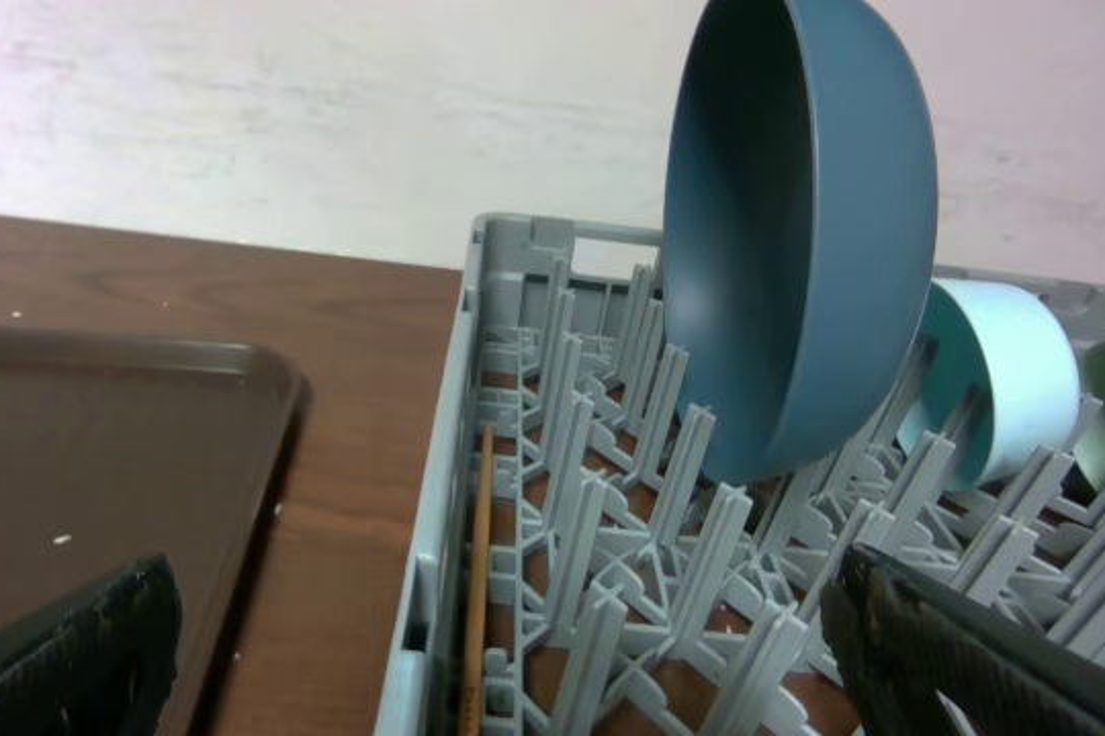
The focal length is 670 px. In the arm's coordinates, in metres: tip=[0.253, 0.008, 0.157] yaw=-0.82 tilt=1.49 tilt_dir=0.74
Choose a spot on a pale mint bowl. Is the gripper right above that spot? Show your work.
Pale mint bowl: at (1001, 389)
Going straight down, the gripper lands: below the picture
Gap right in the picture ≈ 0.249 m
Gap up in the picture ≈ 0.202 m
Picture right, in the arm's axes = (cos(yaw), sin(yaw)) = (cos(-0.82), sin(-0.82)) = (0.682, -0.731)
Picture up, in the arm's axes = (-sin(yaw), cos(yaw)) = (0.731, 0.682)
Move = gap right × picture right + gap up × picture up = 0.249 × (0.682, -0.731) + 0.202 × (0.731, 0.682) = (0.317, -0.044) m
Target = tip + move = (0.253, 0.008) + (0.317, -0.044) = (0.570, -0.036) m
Length of the move = √(0.317² + (-0.044)²) = 0.320 m
Lined up (within 0.02 m)? 0.320 ≥ 0.02, so no
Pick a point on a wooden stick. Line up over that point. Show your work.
Wooden stick: at (479, 553)
Going straight down, the gripper lands: below the picture
Gap right in the picture ≈ 0.006 m
Gap up in the picture ≈ 0.153 m
Picture right, in the arm's axes = (cos(yaw), sin(yaw)) = (cos(-0.82), sin(-0.82)) = (0.682, -0.731)
Picture up, in the arm's axes = (-sin(yaw), cos(yaw)) = (0.731, 0.682)
Move = gap right × picture right + gap up × picture up = 0.006 × (0.682, -0.731) + 0.153 × (0.731, 0.682) = (0.116, 0.100) m
Target = tip + move = (0.253, 0.008) + (0.116, 0.100) = (0.369, 0.108) m
Length of the move = √(0.116² + 0.100²) = 0.153 m
Lined up before moving (within 0.02 m)? 0.153 ≥ 0.02, so no
